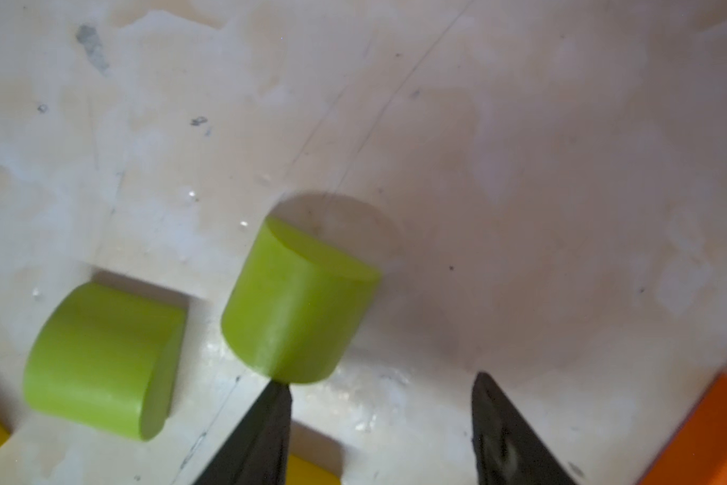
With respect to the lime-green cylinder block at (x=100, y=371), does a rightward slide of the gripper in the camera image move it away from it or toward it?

away from it

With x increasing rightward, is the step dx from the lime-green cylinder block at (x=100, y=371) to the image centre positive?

yes

